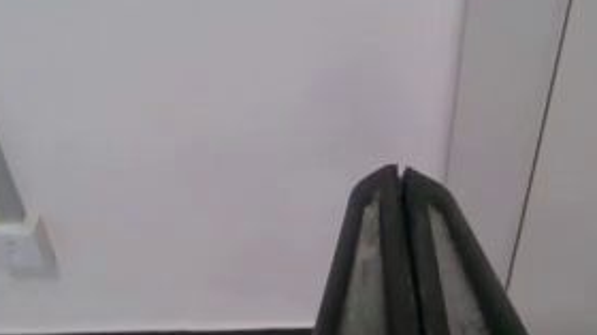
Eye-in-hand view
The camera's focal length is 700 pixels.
Say whether the surface at column 45, row 178 is located less than 36cm from the camera that shot this. Answer yes or no.
no

How far is the surface at column 50, row 7 located from the surface at column 465, row 150? Reply in plain English.
My estimate is 40.8cm.

Length of the straight line joining the surface at column 45, row 178 and the surface at column 220, row 126? Reply in plain English.
20.6cm

Estimate the camera's range to the surface at column 60, row 203. Reply in plain English.
Somewhere near 79.7cm.

Can you estimate how far the surface at column 7, row 97 is from the surface at column 60, row 203? Reply in plain English.
Looks like 13.9cm.

